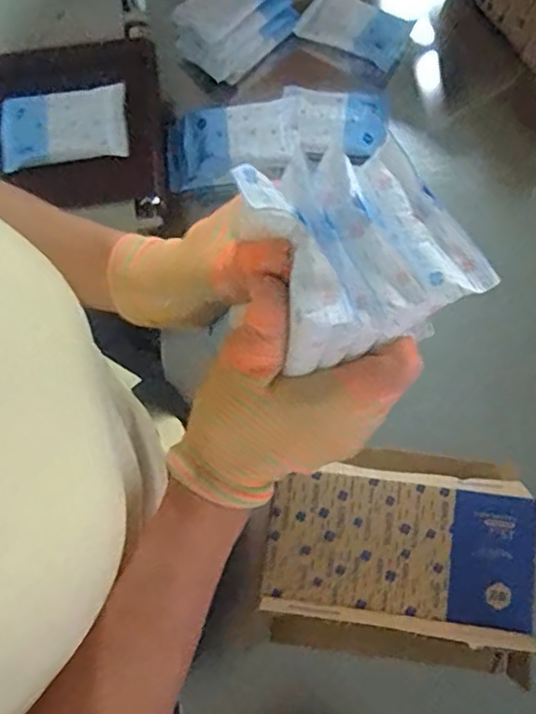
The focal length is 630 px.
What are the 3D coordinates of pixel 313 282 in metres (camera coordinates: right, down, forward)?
(0.018, -0.030, 0.256)

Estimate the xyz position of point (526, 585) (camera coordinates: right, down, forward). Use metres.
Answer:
(0.231, 0.204, 0.543)

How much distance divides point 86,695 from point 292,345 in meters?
0.193

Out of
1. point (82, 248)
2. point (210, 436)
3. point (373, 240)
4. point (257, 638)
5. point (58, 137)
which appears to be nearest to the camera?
point (373, 240)

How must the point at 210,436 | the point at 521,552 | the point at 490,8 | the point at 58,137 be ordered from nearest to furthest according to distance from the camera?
the point at 210,436 → the point at 521,552 → the point at 58,137 → the point at 490,8

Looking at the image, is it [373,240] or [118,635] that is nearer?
[373,240]

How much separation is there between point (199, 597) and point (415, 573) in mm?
294

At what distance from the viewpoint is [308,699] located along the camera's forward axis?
838mm

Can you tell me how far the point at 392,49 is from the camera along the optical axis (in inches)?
31.27

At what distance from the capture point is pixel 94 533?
0.775 feet

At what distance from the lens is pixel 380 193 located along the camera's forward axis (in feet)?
0.934

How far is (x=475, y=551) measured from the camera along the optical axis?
56.4 cm

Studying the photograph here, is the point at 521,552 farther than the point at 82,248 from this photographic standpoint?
Yes

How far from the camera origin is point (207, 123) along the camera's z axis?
75.2cm

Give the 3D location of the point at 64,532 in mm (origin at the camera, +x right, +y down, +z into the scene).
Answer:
(-73, 63, 226)

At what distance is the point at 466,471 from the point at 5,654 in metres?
0.511

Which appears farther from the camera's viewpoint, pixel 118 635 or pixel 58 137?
pixel 58 137

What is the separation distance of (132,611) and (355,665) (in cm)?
64.6

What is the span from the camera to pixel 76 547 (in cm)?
22.8

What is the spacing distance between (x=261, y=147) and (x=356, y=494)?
1.341ft

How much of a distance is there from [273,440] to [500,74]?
2.482 feet

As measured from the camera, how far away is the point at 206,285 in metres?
0.303

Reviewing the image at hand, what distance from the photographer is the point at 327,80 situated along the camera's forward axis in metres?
0.809
